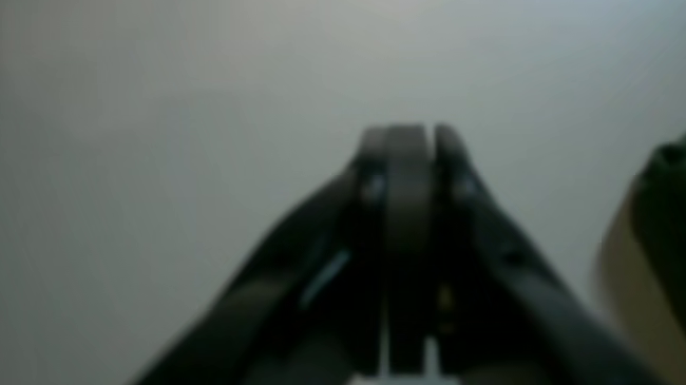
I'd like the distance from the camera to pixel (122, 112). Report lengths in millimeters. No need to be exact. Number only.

161

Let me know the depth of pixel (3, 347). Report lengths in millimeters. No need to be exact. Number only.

156

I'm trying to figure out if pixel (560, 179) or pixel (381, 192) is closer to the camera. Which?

pixel (381, 192)

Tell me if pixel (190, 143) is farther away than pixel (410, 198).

yep

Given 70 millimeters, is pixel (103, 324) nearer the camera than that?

nope

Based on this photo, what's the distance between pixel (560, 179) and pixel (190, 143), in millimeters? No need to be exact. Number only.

97

